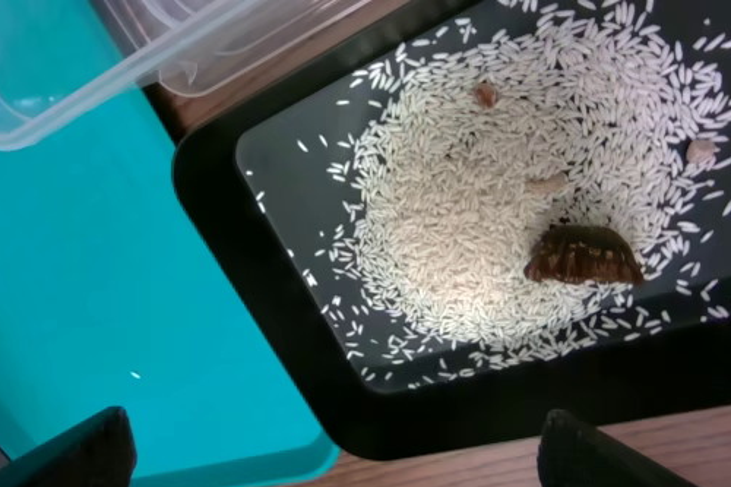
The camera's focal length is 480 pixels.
remaining fingertip advance to the black tray at pixel (712, 364):
9.7 cm
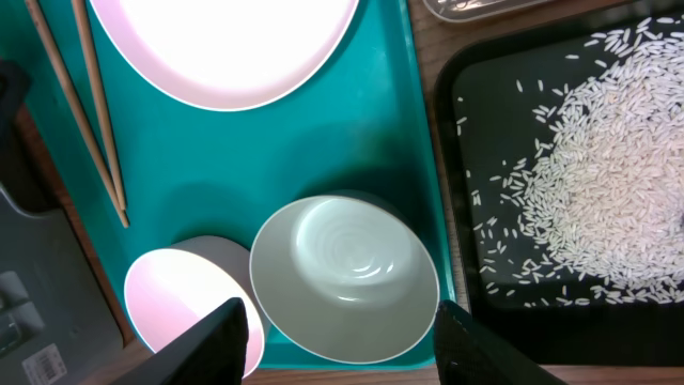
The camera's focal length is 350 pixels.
remaining fingertip advance to the black tray at pixel (602, 333):
9.6 cm
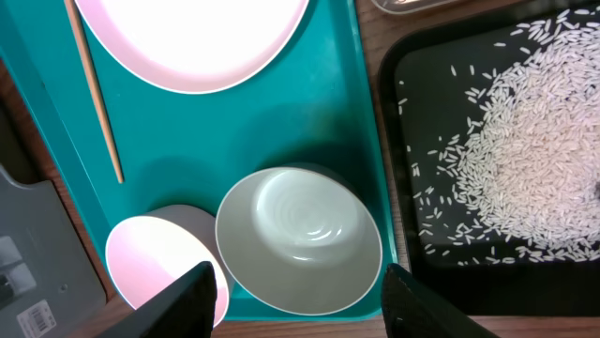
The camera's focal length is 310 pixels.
remaining fingertip advance to the black tray at pixel (526, 287):
9.8 cm
